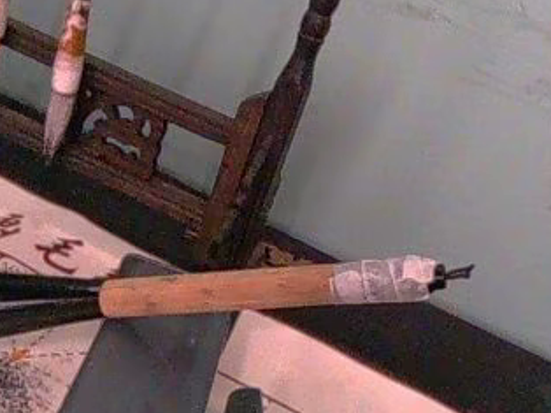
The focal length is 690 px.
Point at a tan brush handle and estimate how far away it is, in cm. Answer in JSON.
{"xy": [399, 278], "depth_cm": 21.6}
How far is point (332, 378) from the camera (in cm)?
34.9
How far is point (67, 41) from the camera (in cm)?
30.2
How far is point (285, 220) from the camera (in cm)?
46.2
